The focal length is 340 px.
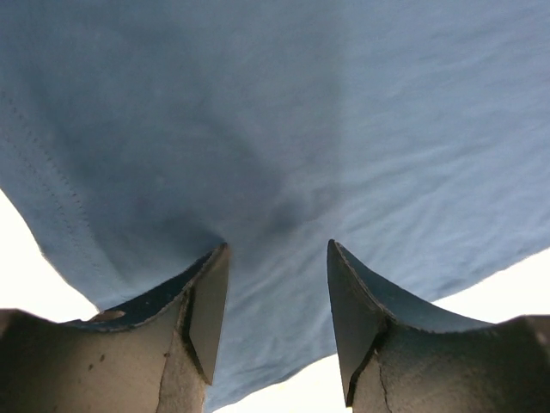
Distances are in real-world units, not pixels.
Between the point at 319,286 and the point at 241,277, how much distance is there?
47 mm

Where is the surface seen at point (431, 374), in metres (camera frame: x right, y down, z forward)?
(0.024, 0.026, 0.053)

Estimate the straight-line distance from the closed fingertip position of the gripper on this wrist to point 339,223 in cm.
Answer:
3.7

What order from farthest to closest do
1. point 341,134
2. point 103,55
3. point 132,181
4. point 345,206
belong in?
point 345,206 → point 341,134 → point 132,181 → point 103,55

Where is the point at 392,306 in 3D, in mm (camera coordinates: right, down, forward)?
(26, 23, 78)

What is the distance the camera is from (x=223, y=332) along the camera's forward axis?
0.178 metres

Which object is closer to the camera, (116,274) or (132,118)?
(132,118)

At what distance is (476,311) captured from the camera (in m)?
0.267

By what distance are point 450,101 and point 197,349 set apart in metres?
0.147

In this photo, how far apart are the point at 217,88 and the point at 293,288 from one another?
0.360ft

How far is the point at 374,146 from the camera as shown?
151 mm

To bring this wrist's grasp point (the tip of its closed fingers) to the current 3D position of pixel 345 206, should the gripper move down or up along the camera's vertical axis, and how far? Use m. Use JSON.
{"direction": "up", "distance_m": 0.019}

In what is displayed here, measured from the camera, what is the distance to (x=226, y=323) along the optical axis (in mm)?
176

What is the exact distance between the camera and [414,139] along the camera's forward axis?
0.157m

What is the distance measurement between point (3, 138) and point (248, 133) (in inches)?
3.06

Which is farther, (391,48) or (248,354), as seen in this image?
(248,354)

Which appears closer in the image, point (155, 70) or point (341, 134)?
point (155, 70)

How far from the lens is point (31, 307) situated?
134mm

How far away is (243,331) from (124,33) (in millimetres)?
149

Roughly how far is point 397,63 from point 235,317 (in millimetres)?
141

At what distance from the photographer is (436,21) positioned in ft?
0.431

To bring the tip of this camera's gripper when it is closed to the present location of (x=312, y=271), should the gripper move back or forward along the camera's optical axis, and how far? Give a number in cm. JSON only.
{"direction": "forward", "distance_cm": 2.9}

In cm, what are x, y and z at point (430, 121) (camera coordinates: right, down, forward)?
(7.0, -4.0, 15.5)

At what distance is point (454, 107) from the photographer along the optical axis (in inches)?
6.12

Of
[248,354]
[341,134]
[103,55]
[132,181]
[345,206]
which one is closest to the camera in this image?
[103,55]

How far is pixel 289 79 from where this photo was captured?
123 millimetres

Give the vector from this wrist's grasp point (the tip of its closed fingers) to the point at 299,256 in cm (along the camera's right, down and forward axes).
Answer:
(1.2, 0.6, 2.0)
